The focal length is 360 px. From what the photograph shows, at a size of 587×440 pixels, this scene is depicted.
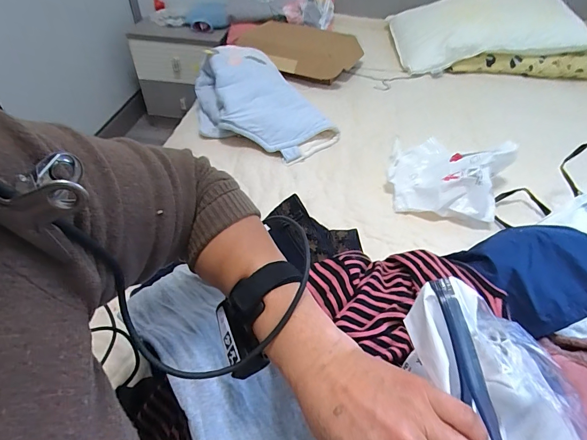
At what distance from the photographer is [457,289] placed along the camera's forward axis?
0.258 meters

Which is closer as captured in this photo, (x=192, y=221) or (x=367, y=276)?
(x=192, y=221)

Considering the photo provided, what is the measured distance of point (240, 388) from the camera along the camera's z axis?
39.5 centimetres

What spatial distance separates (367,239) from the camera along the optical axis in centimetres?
78.1

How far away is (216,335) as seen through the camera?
1.384 feet

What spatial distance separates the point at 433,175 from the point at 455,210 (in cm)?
11.6

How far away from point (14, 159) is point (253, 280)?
179 mm

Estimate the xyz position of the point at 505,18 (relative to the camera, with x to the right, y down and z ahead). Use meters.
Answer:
(0.732, -0.694, 1.241)

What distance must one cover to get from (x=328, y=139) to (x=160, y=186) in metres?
0.786

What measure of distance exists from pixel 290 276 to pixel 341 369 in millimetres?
85

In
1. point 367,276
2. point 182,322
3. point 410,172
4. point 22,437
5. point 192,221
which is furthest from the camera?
point 410,172

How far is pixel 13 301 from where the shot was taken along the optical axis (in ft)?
0.538

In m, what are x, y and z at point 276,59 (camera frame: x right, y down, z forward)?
(-0.060, -0.578, 1.296)

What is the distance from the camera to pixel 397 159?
917mm

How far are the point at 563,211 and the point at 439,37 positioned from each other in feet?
2.943

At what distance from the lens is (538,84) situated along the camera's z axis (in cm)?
129.9

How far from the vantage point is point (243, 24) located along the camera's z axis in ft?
4.983

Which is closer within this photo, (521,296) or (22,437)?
(22,437)

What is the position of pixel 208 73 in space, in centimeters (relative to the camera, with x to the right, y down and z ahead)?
(-26.4, -45.1, 111.1)

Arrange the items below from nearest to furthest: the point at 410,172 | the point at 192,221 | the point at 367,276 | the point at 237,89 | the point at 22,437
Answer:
1. the point at 22,437
2. the point at 192,221
3. the point at 367,276
4. the point at 410,172
5. the point at 237,89

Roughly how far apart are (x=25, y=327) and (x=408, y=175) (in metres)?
0.836

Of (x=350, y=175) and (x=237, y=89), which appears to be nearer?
(x=350, y=175)

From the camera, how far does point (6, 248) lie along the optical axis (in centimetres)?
16.5
